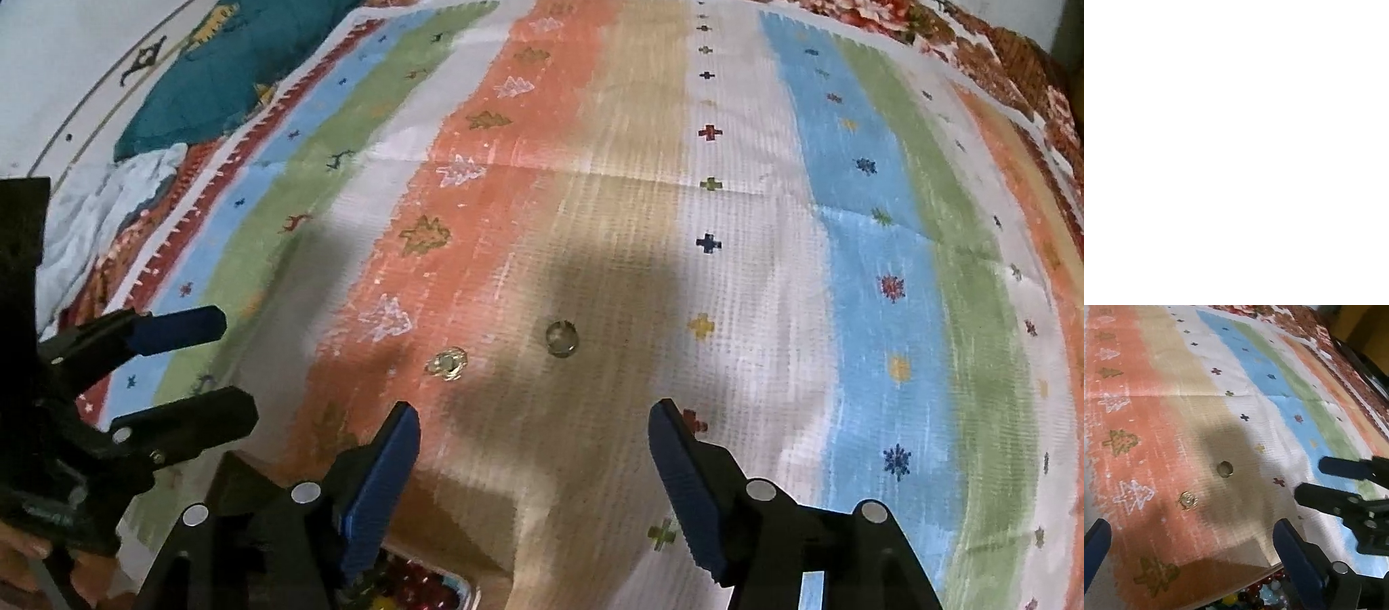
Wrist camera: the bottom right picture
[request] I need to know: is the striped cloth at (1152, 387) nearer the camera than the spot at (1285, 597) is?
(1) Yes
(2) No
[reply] 2
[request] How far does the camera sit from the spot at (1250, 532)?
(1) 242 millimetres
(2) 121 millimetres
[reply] 1
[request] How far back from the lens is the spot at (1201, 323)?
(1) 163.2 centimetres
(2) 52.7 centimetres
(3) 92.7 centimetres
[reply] 2
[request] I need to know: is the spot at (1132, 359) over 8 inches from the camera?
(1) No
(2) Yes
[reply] 2
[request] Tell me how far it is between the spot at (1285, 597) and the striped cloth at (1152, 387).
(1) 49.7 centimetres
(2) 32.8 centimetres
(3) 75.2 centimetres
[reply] 2
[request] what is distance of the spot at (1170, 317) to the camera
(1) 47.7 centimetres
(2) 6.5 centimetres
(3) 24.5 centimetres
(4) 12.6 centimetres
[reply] 1
